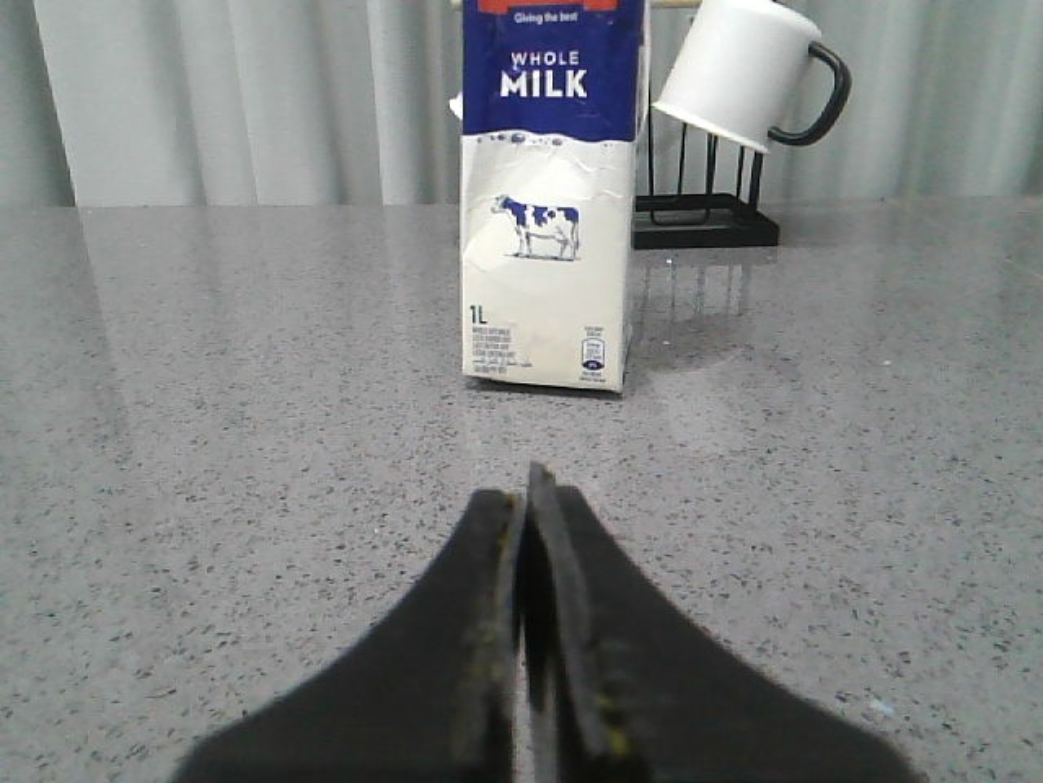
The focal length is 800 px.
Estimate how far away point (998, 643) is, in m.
0.217
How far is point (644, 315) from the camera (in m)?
0.466
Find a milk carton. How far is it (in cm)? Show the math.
Pixel: (551, 69)
Edges: (462, 191), (633, 195)
Span in pixels = √((633 - 462)² + (195 - 191)²) = 171 px
Actual span ≈ 7.3 cm
Distance from the camera = focal length · actual span / span in pixels = 800 · 7.3 / 171 = 34.2 cm
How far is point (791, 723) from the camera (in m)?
0.062
